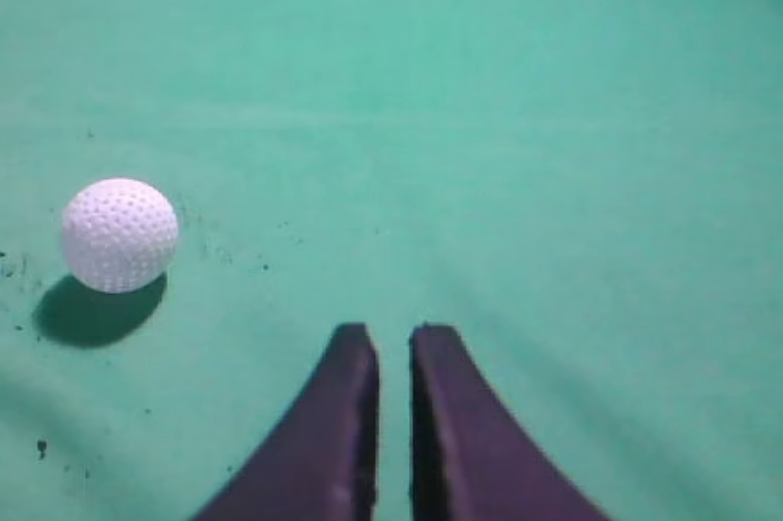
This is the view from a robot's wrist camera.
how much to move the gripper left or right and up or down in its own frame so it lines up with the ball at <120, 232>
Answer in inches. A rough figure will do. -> Shift 3 inches to the left and 3 inches down.
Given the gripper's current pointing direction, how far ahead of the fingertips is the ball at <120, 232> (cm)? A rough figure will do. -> About 16 centimetres, forward only.
